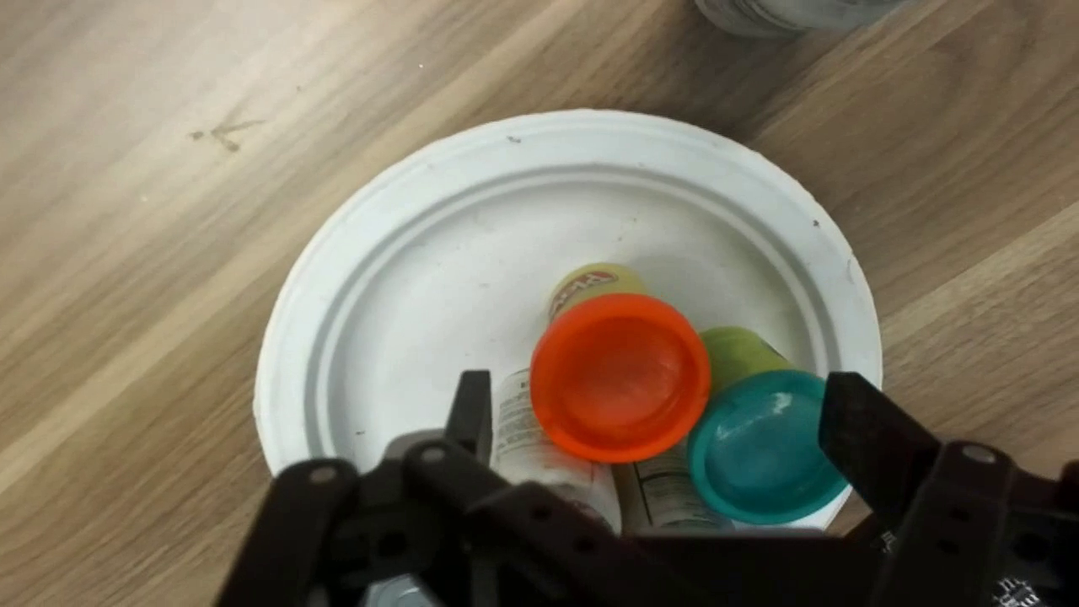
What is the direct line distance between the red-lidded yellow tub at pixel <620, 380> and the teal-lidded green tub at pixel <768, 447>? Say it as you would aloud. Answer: Five centimetres
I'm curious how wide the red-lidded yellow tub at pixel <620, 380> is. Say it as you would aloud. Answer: Five centimetres
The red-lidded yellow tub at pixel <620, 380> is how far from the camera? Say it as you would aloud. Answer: Seventeen centimetres
